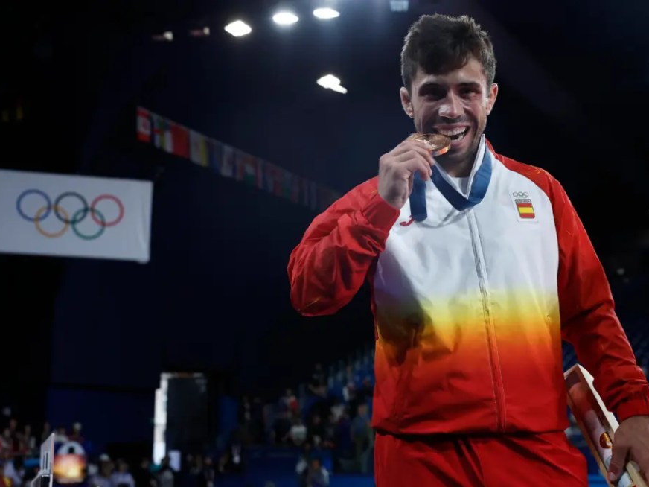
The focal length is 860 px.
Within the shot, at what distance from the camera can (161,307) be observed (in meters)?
17.2

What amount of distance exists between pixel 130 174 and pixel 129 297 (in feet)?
8.13

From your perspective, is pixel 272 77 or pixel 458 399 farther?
pixel 272 77

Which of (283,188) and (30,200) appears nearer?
(30,200)

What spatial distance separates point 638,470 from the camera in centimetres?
170

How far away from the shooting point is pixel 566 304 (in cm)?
193

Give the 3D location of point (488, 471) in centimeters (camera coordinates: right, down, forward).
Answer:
(32, 45, 169)

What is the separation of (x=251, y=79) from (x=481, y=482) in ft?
41.7

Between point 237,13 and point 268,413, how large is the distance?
7.34 meters

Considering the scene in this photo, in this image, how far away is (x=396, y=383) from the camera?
178 centimetres

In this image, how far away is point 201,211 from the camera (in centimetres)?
1795

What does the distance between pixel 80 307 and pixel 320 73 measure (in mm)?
6091

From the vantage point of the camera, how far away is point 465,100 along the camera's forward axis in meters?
1.90

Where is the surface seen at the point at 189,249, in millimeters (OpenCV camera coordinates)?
(-2765, 129, 17683)

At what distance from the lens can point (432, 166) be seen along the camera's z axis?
186cm

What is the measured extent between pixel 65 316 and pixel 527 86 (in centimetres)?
865

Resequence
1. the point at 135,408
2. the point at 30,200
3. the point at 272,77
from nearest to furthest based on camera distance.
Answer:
the point at 30,200
the point at 272,77
the point at 135,408

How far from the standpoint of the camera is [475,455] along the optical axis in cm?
171

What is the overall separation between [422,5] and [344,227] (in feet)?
27.7

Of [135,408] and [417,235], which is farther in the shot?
[135,408]

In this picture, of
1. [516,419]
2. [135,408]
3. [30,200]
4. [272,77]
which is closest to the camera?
[516,419]

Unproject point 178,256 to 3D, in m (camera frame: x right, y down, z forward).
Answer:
(-2.94, 0.26, 17.48)

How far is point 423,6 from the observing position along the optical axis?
9664 mm
